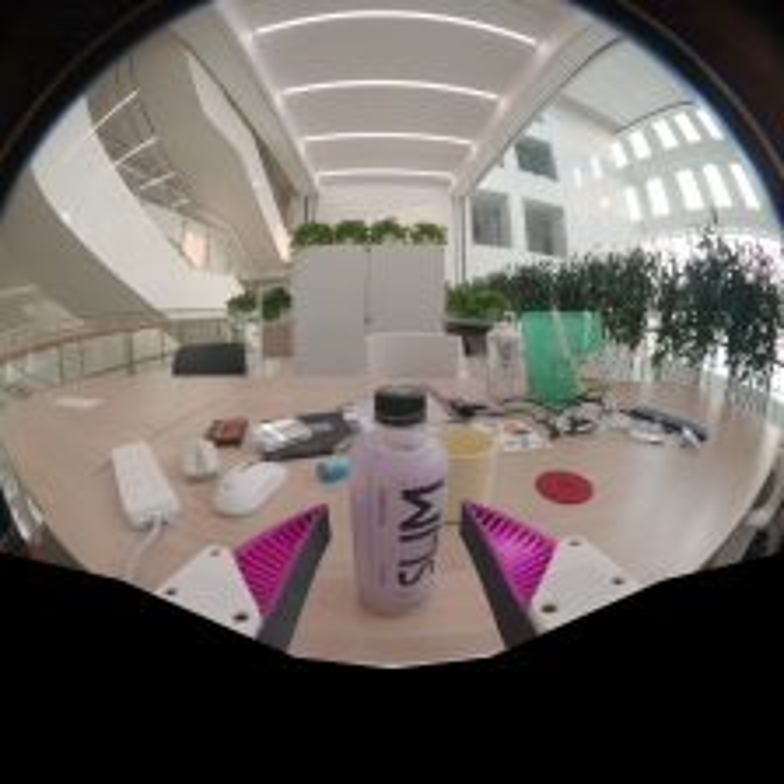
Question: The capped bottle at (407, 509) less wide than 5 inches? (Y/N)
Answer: Y

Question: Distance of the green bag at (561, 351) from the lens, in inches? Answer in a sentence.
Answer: From the lens, the green bag at (561, 351) is about 29.9 inches away.

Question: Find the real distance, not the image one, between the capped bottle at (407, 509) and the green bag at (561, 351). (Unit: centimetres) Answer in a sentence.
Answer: Taking depth into account, the capped bottle at (407, 509) and the green bag at (561, 351) are 77.3 centimetres apart.

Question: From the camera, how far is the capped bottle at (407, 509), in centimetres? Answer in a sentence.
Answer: The distance between the lens and the capped bottle at (407, 509) is 16.5 centimetres.

